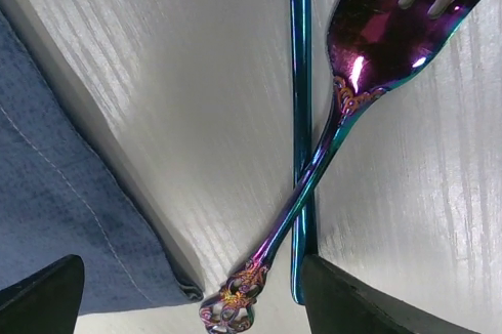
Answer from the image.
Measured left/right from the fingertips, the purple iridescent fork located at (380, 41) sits 0.045 m right.
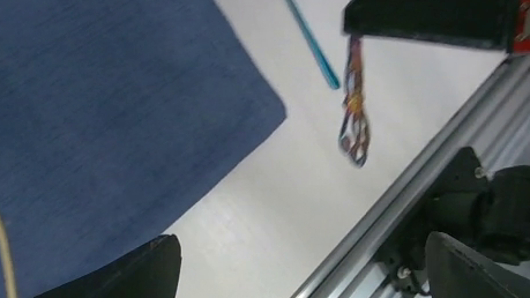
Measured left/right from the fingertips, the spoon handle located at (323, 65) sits 0.021 m right.
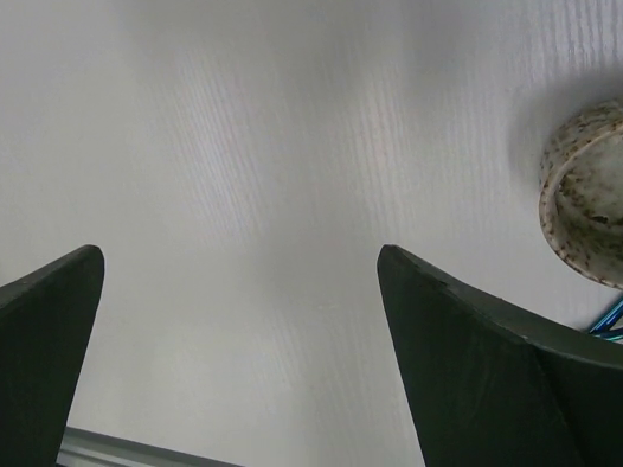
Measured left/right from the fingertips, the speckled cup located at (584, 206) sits 0.150 m right.
